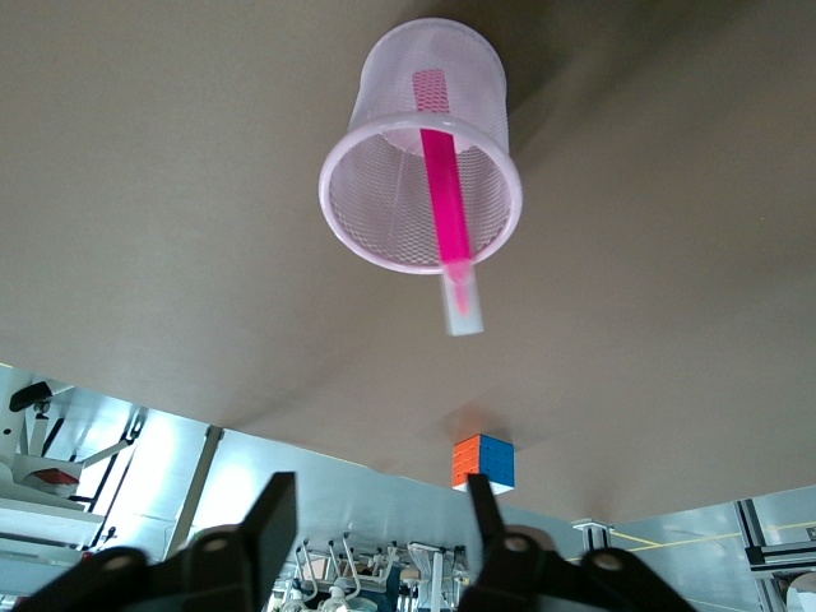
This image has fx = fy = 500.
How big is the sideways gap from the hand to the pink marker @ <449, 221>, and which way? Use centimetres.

right: 2.8 cm

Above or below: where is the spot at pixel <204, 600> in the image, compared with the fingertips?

below

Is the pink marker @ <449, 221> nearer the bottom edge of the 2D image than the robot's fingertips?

no

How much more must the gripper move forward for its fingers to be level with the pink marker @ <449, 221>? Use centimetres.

7.9 cm

